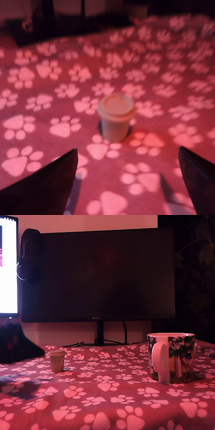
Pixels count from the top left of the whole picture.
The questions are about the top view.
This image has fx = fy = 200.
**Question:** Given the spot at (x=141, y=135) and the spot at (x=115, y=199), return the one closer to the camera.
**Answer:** The spot at (x=115, y=199) is closer.

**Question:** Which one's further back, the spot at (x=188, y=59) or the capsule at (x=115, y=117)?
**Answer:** The spot at (x=188, y=59) is farther.

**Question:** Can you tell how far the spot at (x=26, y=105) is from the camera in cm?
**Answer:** I'd say 24.2 cm.

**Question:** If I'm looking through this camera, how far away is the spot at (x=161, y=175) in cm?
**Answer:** The camera is 17.3 cm from the spot at (x=161, y=175).

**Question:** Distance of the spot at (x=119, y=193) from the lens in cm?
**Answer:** Around 16.0 cm.

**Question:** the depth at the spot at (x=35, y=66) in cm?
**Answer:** It's about 28.6 cm away.

